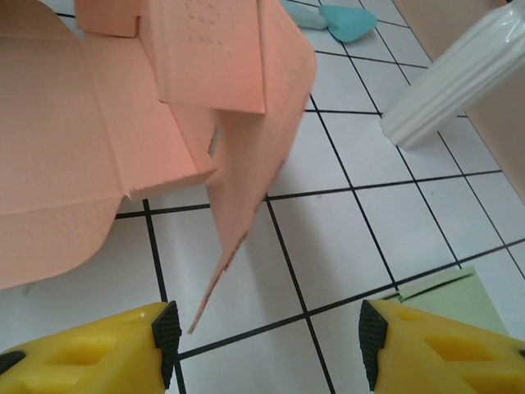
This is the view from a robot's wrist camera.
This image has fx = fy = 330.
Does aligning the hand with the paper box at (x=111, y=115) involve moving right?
no
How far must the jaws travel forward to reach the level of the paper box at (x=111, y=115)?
around 13.2 cm
